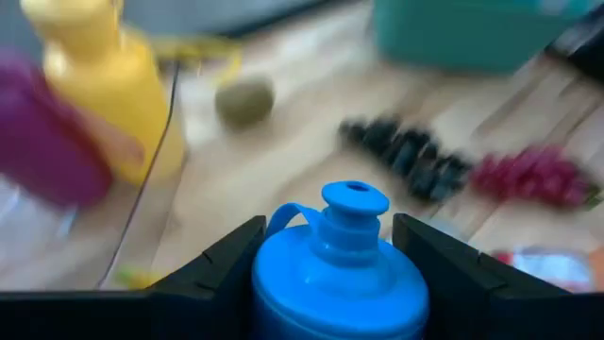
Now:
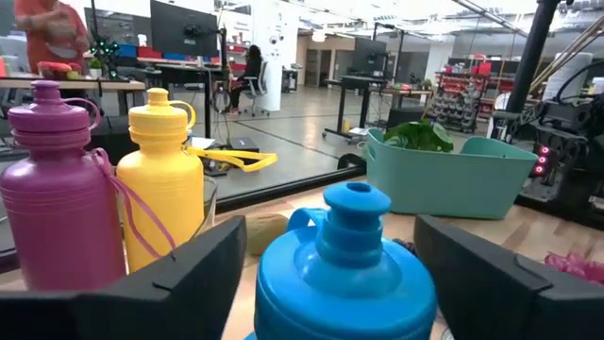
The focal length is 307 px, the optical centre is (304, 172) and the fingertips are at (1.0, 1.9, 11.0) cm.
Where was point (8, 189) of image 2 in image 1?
out of view
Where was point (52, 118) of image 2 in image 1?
out of view
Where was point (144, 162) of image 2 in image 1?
[74, 68]
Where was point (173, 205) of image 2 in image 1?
[130, 113]
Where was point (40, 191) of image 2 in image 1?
out of view
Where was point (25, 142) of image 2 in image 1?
out of view
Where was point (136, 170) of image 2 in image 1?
[74, 82]
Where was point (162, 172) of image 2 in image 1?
[105, 83]
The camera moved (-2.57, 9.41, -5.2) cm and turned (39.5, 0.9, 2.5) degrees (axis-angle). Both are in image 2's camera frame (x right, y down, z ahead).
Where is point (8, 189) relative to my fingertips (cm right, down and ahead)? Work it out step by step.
Same point in image 1: out of view, so can't triangulate
Estimated depth ~ 21.6 cm
Right of the camera ~ -21.1 cm
Down from the camera ~ 1.2 cm
Offset = (right, down, depth) - fingertips = (-21.1, 1.2, 21.6) - (1.0, 1.9, 11.0) = (-22.1, -0.7, 10.6) cm
Between the fingers? no
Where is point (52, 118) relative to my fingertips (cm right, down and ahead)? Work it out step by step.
Same point in image 1: out of view, so can't triangulate
Estimated depth ~ 21.7 cm
Right of the camera ~ -18.1 cm
Down from the camera ~ -3.9 cm
Offset = (right, down, depth) - fingertips = (-18.1, -3.9, 21.7) - (1.0, 1.9, 11.0) = (-19.1, -5.8, 10.7) cm
Between the fingers? no
